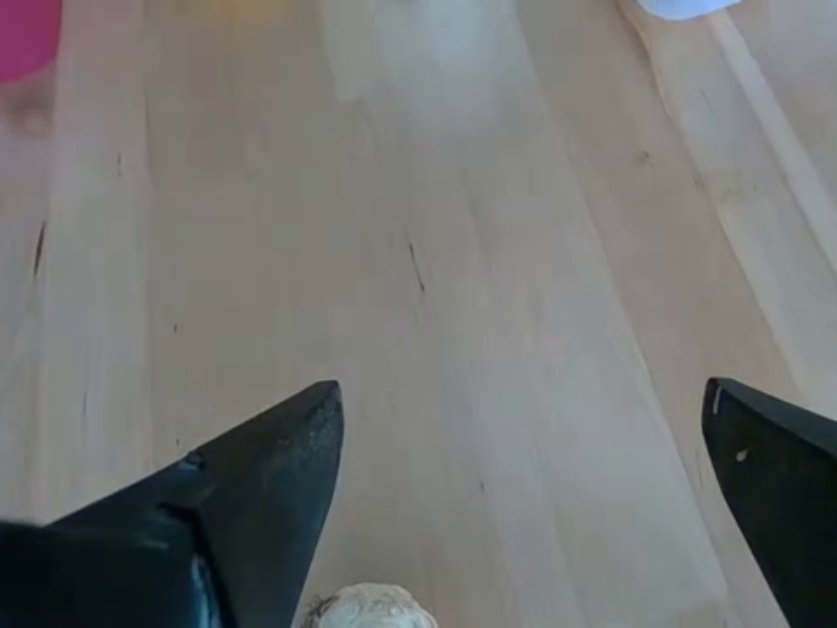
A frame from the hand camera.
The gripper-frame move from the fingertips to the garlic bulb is 1.3 inches left, 3.3 inches down and 1.2 inches forward.
